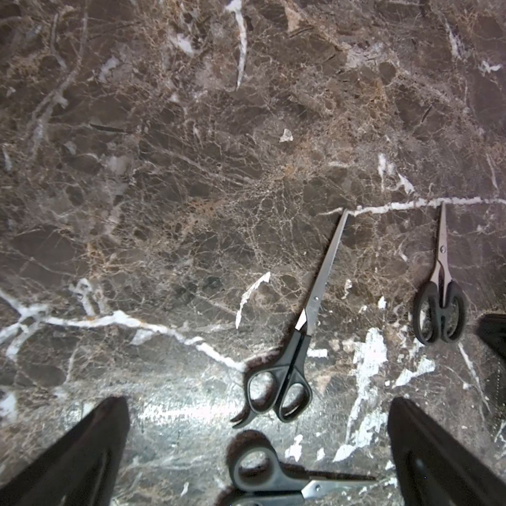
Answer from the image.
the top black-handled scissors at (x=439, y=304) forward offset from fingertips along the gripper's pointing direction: 143 mm.
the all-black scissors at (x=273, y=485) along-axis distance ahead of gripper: 46 mm.
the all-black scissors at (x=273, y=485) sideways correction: 11 mm to the right.
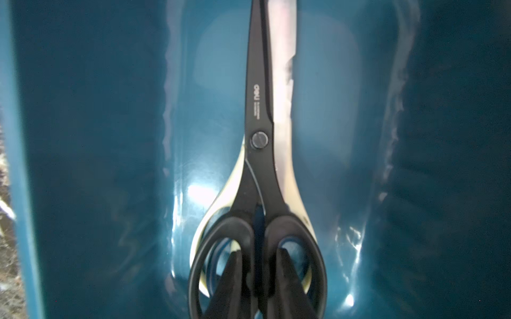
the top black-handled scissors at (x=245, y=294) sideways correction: 4 mm to the left.
